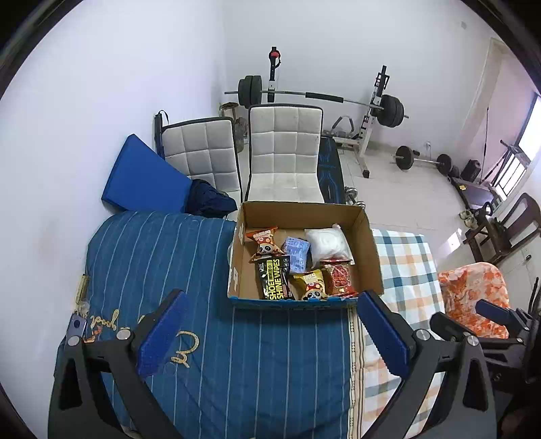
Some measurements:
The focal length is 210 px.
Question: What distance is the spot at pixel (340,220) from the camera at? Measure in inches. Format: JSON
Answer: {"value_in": 22.2}

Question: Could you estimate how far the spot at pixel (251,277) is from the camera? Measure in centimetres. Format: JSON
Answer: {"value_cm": 51.3}

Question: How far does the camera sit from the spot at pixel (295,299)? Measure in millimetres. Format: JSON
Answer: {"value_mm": 487}

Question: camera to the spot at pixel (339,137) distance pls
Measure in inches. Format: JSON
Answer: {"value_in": 77.2}

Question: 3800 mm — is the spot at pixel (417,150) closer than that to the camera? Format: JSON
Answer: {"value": true}

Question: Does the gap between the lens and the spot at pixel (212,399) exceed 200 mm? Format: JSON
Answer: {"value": true}

